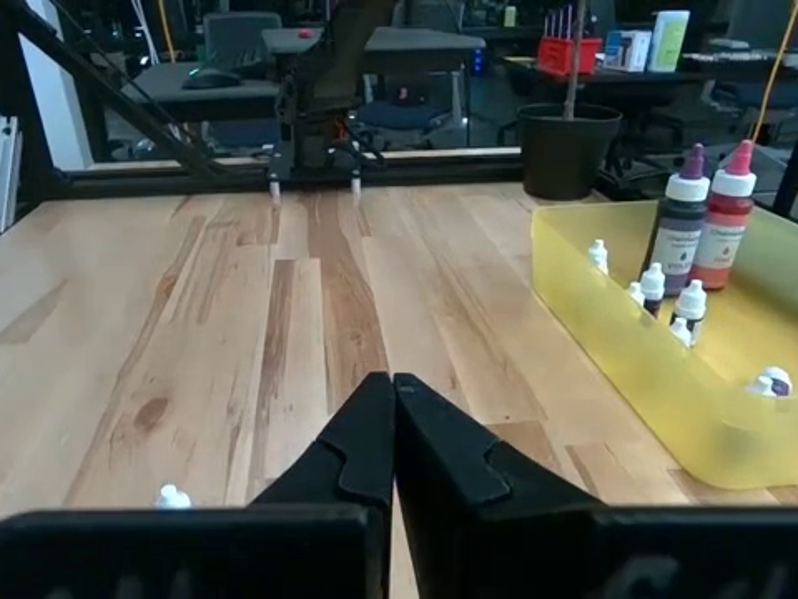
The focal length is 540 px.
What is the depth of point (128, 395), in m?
0.359
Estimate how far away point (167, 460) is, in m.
0.306
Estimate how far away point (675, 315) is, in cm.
38.0
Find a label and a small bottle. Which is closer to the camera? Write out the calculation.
Label: at (722, 235), depth ≈ 42.9 cm
Small bottle: at (689, 308), depth ≈ 36.9 cm
Depths: 36.9 < 42.9
Closer to the camera: small bottle
